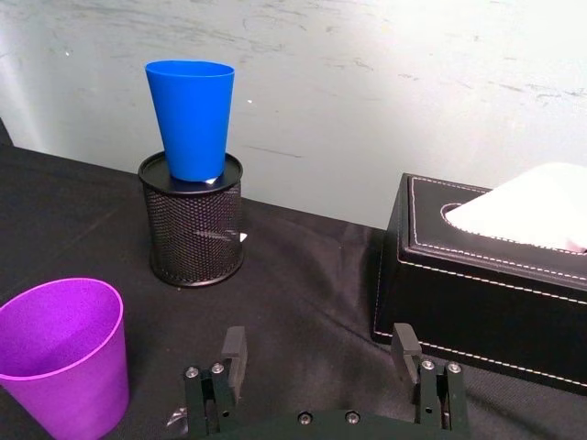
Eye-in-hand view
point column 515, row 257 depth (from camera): 24.2 centimeters
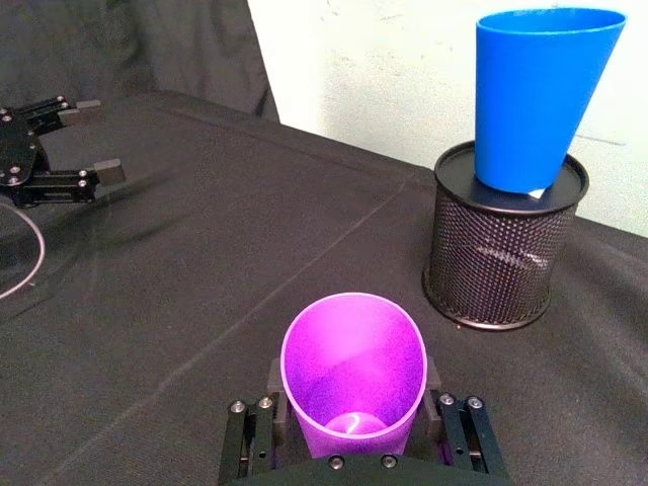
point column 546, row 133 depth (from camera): 19.3 centimeters
